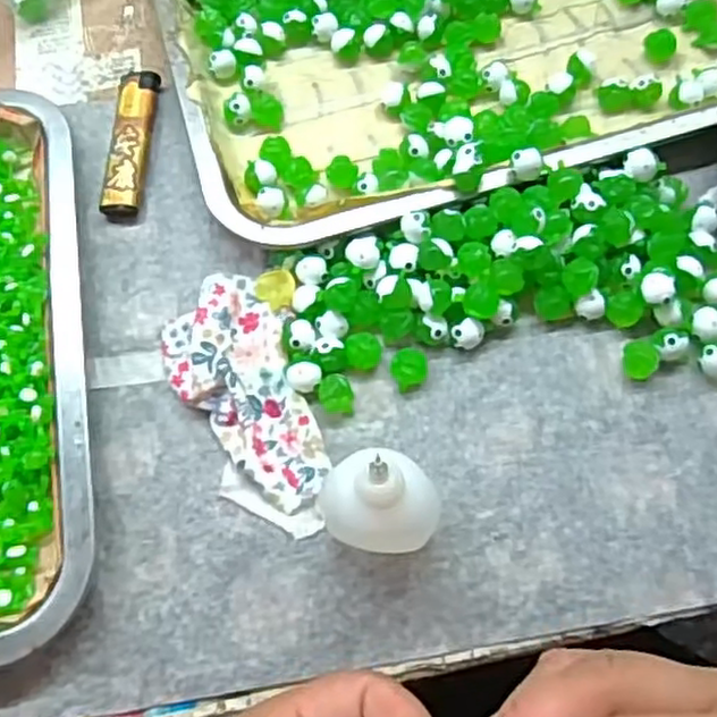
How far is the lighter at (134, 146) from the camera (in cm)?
39.4
